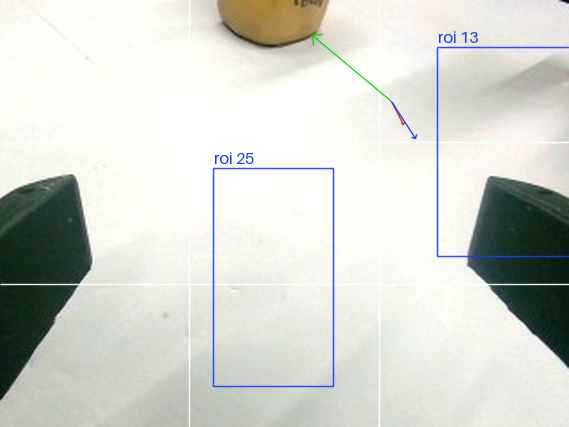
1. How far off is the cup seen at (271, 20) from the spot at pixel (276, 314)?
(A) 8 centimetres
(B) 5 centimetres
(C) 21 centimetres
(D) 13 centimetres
C
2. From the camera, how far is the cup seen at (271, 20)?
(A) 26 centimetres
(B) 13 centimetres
A
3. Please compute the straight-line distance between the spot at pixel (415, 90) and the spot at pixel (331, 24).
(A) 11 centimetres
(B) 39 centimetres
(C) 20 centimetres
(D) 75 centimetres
A
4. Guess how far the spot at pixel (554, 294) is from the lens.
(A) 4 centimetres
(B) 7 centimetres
B
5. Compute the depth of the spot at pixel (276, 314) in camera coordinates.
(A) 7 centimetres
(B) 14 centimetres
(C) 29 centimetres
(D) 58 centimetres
B
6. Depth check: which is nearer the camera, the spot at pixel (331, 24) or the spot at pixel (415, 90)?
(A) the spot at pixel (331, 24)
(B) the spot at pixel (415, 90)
B
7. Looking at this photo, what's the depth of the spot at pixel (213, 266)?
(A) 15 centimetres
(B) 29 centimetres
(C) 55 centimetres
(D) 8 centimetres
A
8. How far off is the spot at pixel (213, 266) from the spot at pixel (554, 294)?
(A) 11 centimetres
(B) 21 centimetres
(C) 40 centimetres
A
